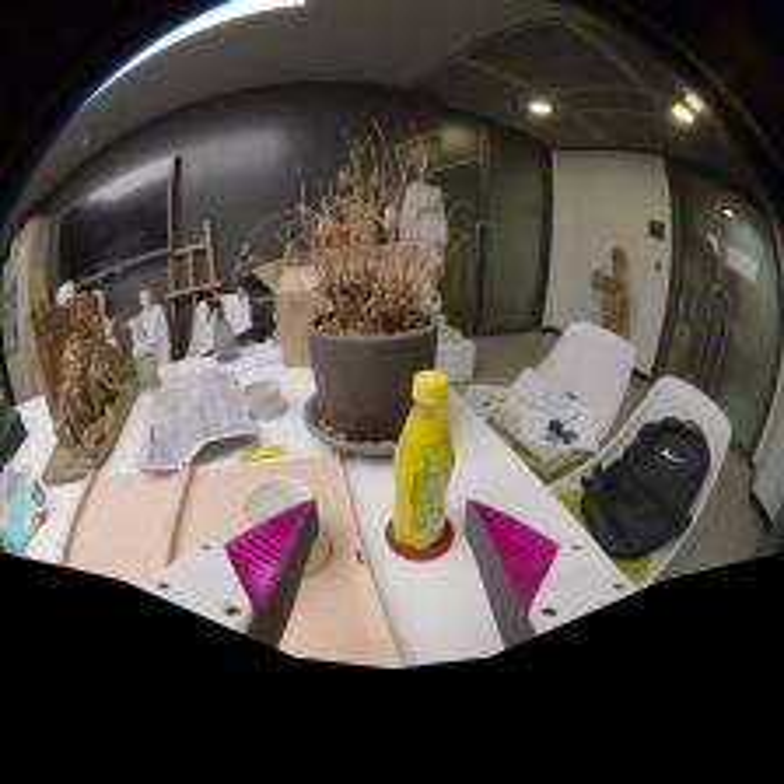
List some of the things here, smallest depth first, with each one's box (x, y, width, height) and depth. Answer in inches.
yellow bottle: [392, 371, 63, 179], 10.8 in
white cup: [242, 476, 90, 102], 12.9 in
red round coaster: [385, 522, 70, 38], 14.0 in
grey plant pot: [308, 315, 130, 126], 18.1 in
cardboard box: [252, 259, 77, 109], 29.5 in
white chair: [536, 322, 101, 119], 42.6 in
white chair: [189, 294, 63, 63], 61.3 in
wooden easel: [164, 220, 60, 140], 72.7 in
brown sculpture: [592, 248, 38, 92], 94.1 in

